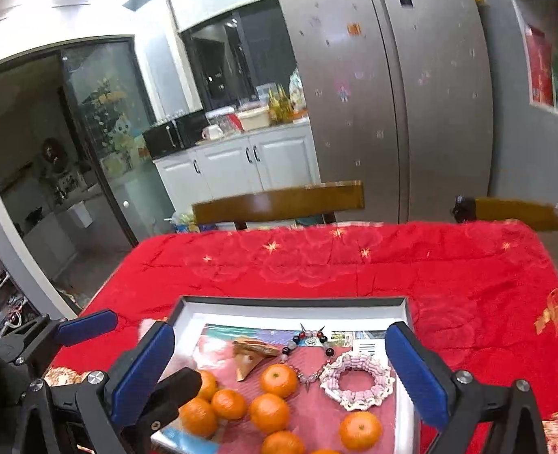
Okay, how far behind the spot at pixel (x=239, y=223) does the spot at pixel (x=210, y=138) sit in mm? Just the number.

1000

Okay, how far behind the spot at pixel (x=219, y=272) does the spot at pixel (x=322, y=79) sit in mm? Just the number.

489

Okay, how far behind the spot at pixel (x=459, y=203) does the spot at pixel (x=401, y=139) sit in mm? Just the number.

525

